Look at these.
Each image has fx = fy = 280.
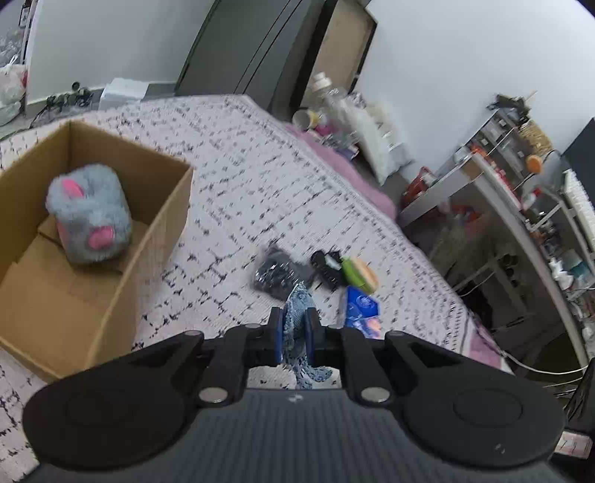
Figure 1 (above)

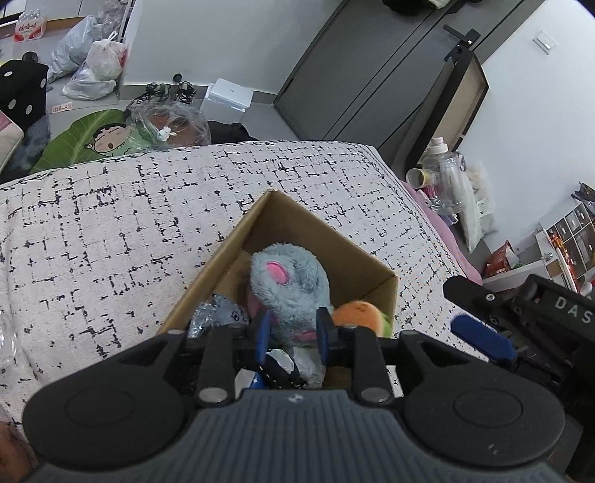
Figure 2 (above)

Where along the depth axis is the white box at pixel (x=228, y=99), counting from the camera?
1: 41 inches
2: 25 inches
1

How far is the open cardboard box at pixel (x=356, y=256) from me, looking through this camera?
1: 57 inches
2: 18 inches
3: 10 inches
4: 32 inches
3

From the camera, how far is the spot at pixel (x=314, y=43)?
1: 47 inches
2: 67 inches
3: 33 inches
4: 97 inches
1

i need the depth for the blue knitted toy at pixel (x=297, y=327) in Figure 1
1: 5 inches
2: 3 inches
1

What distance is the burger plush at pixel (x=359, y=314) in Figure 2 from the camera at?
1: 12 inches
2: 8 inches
2

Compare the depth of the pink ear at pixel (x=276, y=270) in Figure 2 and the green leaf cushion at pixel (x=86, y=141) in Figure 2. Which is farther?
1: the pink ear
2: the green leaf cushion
2

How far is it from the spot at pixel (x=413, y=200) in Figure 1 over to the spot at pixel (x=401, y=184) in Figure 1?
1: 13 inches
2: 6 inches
2

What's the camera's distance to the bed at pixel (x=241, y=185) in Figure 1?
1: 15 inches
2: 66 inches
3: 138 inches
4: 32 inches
1

